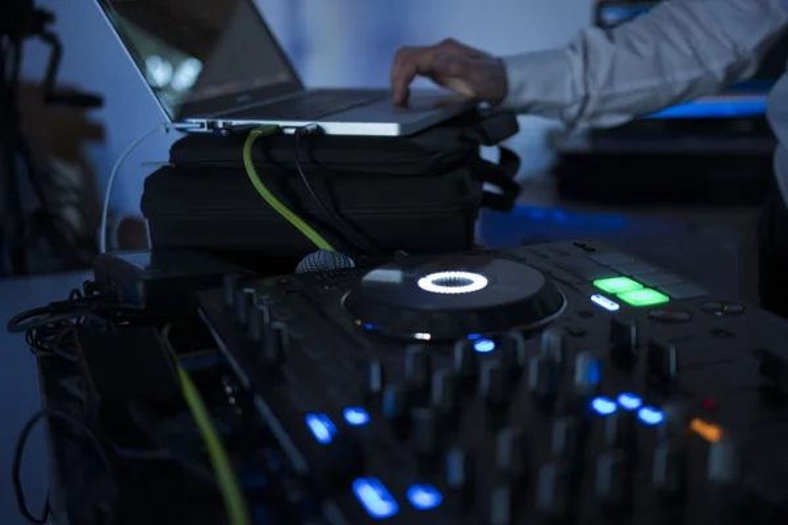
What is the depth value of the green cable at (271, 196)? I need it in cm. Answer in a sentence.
In camera coordinates, the green cable at (271, 196) has a depth of 102.9 centimetres.
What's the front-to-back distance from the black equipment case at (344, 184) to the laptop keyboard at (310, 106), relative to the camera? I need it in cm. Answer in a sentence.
The depth gap between the black equipment case at (344, 184) and the farther laptop keyboard at (310, 106) is 26.8 centimetres.
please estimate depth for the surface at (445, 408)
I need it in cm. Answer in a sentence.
The surface at (445, 408) is at a depth of 74.5 centimetres.
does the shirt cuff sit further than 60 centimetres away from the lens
Yes.
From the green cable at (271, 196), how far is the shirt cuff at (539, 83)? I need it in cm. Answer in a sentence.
In the real scene, the green cable at (271, 196) and the shirt cuff at (539, 83) are separated by 54.6 centimetres, point to point.
